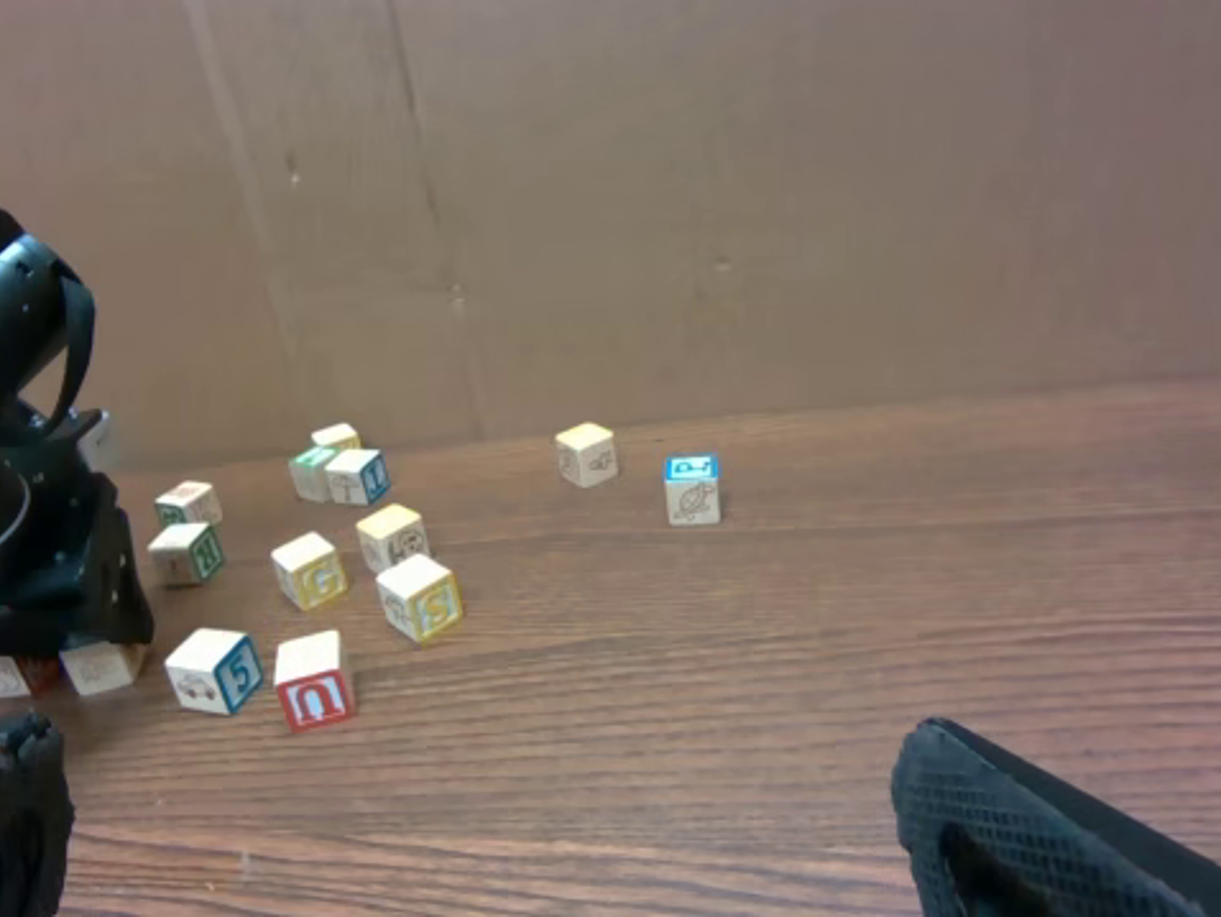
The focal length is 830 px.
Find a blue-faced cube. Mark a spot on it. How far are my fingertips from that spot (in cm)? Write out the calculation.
Where the fingertips would meet: pixel (499, 758), depth ≈ 9.5 cm
Blue-faced cube: pixel (693, 468), depth ≈ 48.3 cm
Forward = object depth - fingertip depth = 48.3 - 9.5 = 38.8 cm
Right of the fingertips ≈ 11.2 cm
Down from the fingertips ≈ -2.6 cm
Distance = √(forward² + right² + down²) = √(38.8² + 11.2² + (-2.6)²) = 40.5 cm
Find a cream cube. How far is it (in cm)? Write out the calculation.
Location: (420, 596)
Edge pixels: (401, 562), (439, 631)
Span in the image = √((439 - 401)² + (631 - 562)²) = 79 px
True span ≈ 4.1 cm
Depth = focal length · true span / span in the image = 830 · 4.1 / 79 = 43.1 cm
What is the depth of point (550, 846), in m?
0.304
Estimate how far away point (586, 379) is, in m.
0.626
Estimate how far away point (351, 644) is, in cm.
44.0
